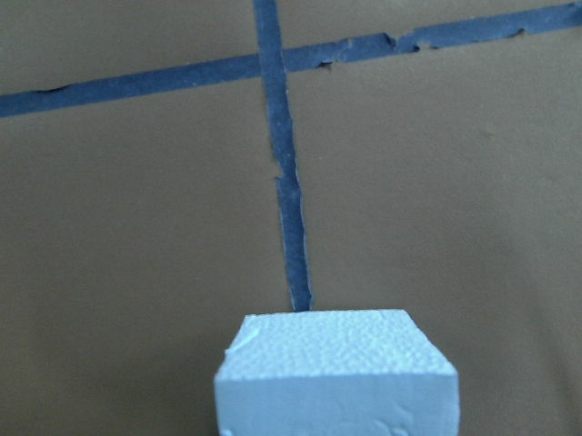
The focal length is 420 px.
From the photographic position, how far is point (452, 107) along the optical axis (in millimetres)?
166

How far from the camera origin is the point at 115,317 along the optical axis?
17.3cm

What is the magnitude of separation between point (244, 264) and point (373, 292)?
5.2 centimetres

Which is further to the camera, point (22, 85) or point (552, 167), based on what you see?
point (22, 85)

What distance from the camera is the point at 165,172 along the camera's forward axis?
17.5 centimetres

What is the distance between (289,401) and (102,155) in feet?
0.435

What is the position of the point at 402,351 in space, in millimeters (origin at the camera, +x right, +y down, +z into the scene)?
(29, 35, 110)

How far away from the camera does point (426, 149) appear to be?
0.545 feet

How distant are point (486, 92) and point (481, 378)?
11.1 centimetres

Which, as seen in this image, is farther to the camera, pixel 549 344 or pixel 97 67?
pixel 97 67

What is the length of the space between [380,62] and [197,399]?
154 mm

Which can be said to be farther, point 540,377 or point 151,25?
point 151,25

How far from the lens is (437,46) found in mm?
168

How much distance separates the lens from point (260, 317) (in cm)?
13.6

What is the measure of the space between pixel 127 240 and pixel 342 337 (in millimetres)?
102

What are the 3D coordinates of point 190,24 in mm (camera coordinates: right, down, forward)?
(-43, -81, 177)

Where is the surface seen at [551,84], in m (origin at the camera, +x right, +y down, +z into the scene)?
(0.101, -0.051, 0.163)

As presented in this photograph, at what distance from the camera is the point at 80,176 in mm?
178

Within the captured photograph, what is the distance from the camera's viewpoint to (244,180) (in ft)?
0.564

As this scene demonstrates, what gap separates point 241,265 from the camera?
0.170m

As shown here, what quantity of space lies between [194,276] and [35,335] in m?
0.072
